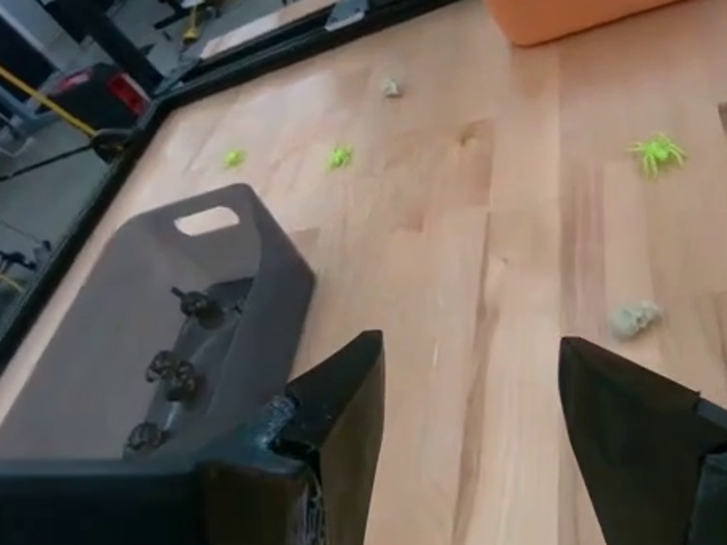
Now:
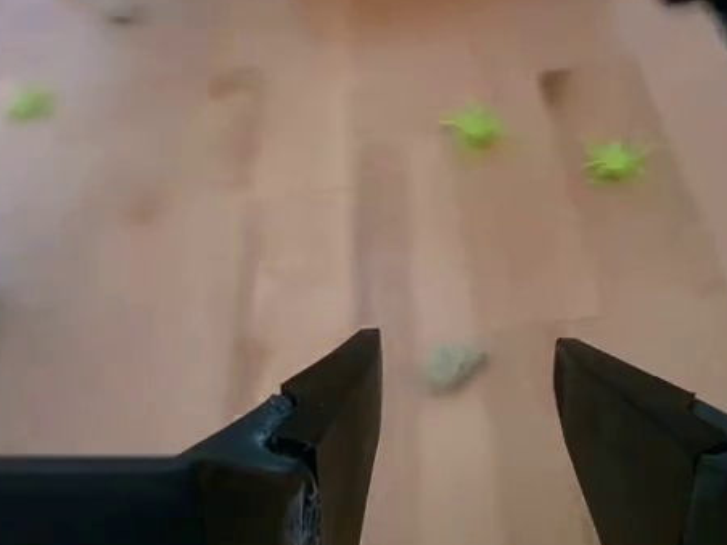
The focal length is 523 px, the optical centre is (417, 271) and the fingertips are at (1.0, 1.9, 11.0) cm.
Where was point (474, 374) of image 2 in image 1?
[650, 328]
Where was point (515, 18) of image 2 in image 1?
[700, 60]
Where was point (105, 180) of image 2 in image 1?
[388, 204]
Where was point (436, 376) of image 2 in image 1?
[620, 329]
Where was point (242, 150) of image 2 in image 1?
[479, 179]
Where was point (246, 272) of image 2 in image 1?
[483, 261]
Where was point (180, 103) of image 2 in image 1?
[435, 149]
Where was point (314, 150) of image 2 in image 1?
[532, 175]
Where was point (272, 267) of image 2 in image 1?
[501, 257]
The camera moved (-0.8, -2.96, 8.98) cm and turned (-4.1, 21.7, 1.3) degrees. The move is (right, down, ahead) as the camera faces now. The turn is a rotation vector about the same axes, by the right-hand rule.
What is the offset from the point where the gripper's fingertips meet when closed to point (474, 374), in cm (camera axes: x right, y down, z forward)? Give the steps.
In image 1: (650, 328)
Lens distortion: small
With the camera's turn undone = (650, 328) rotated by (4.1, -21.7, -1.3) degrees = (438, 284)
Disparity in y = 284 - 374 = -90 px
Pixels from centre = 284 - 271 = 13 px
Depth = (focal length * move down - pixels from centre * move ahead) / disparity = (523 * (-2.96) - 13 * 8.98) / (-90) = (-1548.08 - 116.74) / (-90) = -1664.82 / (-90) = 18.5 cm
Right of the camera = (x - centre x) * depth / focal length = (474 - 417) * 18.5 / 523 = 2.0 cm
Down from the camera = (y - centre y) * depth / focal length = (374 - 271) * 18.5 / 523 = 3.6 cm
Offset = (right, down, depth) - fingertips = (2.0, 3.6, 18.5) - (1.0, 1.9, 11.0) = (1.0, 1.7, 7.5) cm
Would the fingertips close on that exact spot? no
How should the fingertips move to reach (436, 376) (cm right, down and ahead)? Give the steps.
In image 1: (620, 329)
Lens distortion: small
With the camera's turn undone = (620, 329) rotated by (4.1, -21.7, -1.3) degrees = (413, 286)
Disparity in y = 286 - 376 = -90 px
Pixels from centre = 286 - 271 = 15 px
Depth = (focal length * move down - pixels from centre * move ahead) / disparity = (523 * (-2.96) - 15 * 8.98) / (-90) = (-1548.08 - 134.7) / (-90) = -1682.78 / (-90) = 18.7 cm
Right of the camera = (x - centre x) * depth / focal length = (436 - 417) * 18.7 / 523 = 0.7 cm
Down from the camera = (y - centre y) * depth / focal length = (376 - 271) * 18.7 / 523 = 3.8 cm
Offset = (right, down, depth) - fingertips = (0.7, 3.8, 18.7) - (1.0, 1.9, 11.0) = (-0.3, 1.9, 7.7) cm
Would the fingertips close on that exact spot? no
